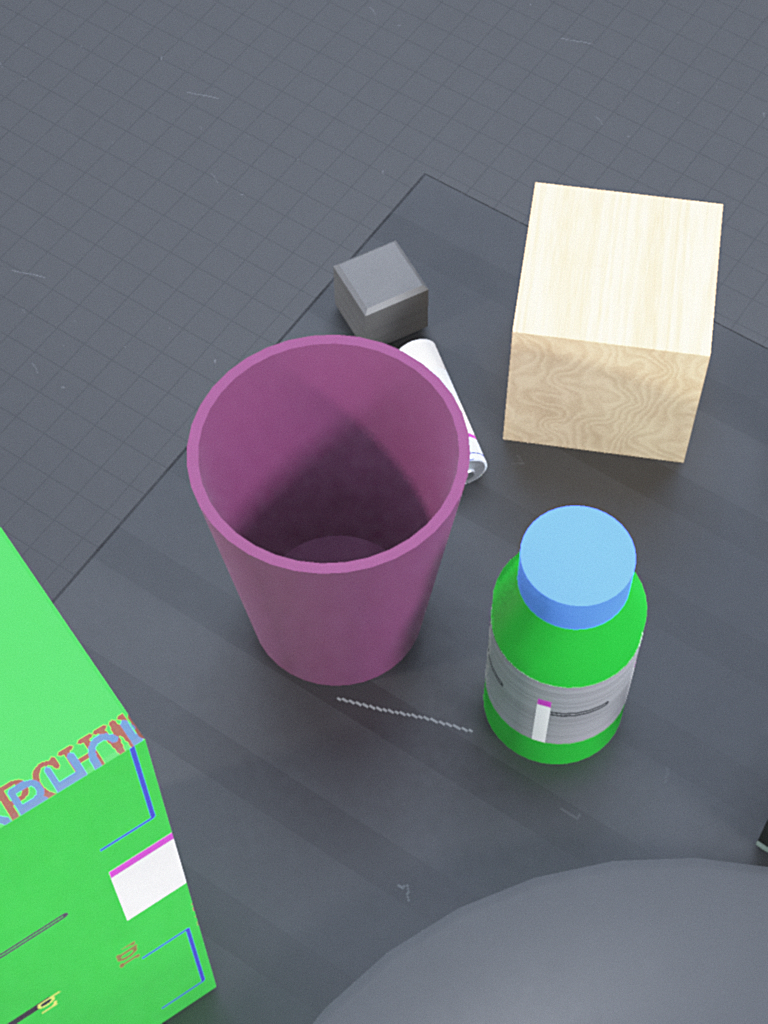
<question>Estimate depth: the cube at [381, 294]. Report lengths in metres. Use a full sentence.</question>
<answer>The z-distance from the camera to the cube at [381, 294] is 0.605m.</answer>
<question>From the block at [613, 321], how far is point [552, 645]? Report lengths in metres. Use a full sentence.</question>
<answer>The 3D distance between the block at [613, 321] and point [552, 645] comes to 0.117m.</answer>
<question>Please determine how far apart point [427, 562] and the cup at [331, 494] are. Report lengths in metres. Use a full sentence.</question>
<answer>Measured point to point, point [427, 562] and the cup at [331, 494] are 0.073m apart.</answer>
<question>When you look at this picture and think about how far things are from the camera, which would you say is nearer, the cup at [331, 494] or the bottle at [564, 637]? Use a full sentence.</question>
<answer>Between the cup at [331, 494] and the bottle at [564, 637], the one that comes first in depth is the bottle.</answer>
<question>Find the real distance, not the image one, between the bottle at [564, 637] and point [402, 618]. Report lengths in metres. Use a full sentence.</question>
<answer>The bottle at [564, 637] and point [402, 618] sit about 0.058m from each other.</answer>
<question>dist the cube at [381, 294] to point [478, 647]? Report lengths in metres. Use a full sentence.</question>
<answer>From the cube at [381, 294] to point [478, 647] it is 0.124m.</answer>
